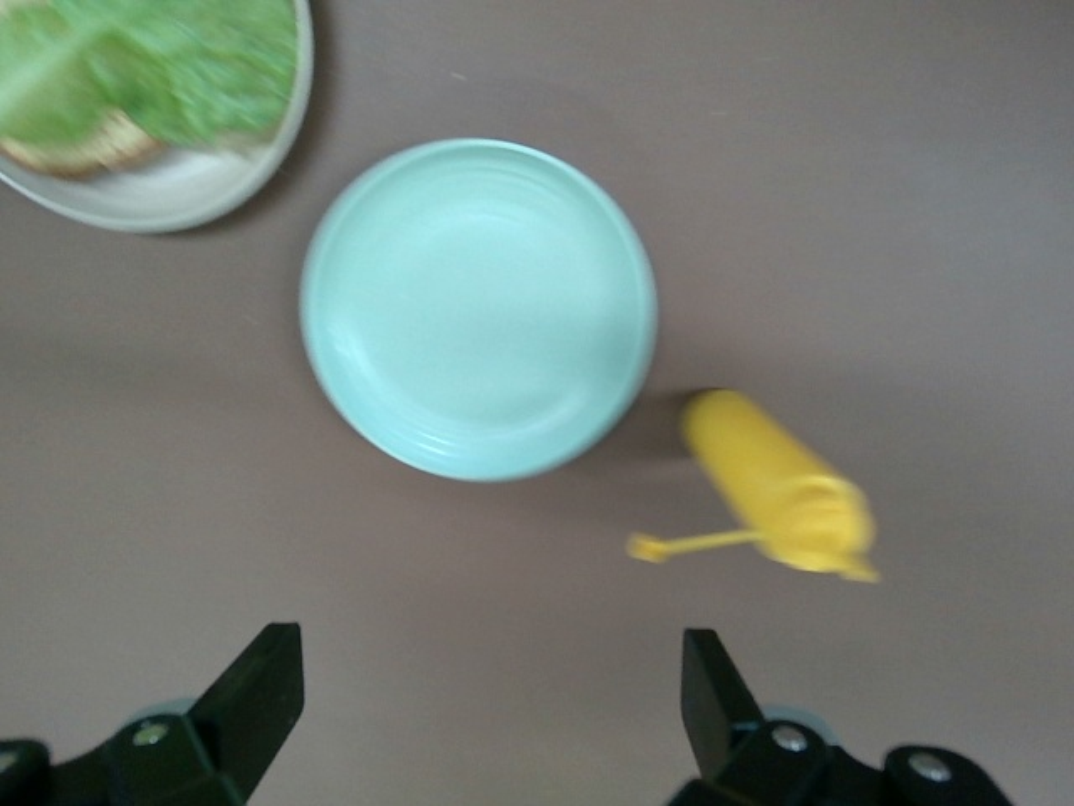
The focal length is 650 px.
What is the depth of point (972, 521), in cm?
46.5
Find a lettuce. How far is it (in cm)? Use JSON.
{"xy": [198, 71], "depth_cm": 31.8}
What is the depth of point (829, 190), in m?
0.387
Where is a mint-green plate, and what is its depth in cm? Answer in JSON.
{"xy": [479, 298], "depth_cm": 39.2}
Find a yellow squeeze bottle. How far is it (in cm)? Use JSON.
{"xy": [808, 519], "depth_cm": 28.7}
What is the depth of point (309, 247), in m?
0.384
